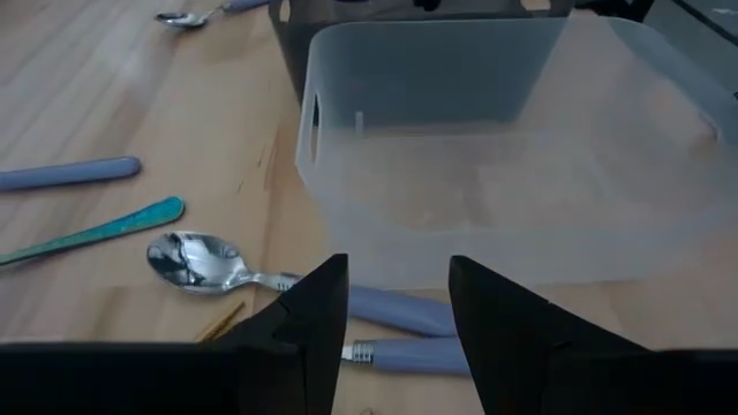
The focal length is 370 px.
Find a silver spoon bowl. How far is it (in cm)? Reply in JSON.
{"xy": [190, 259], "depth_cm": 19.9}
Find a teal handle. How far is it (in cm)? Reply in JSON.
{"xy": [105, 232], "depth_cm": 22.6}
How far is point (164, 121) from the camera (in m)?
0.301
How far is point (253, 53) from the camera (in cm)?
36.7
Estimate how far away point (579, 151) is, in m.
0.273
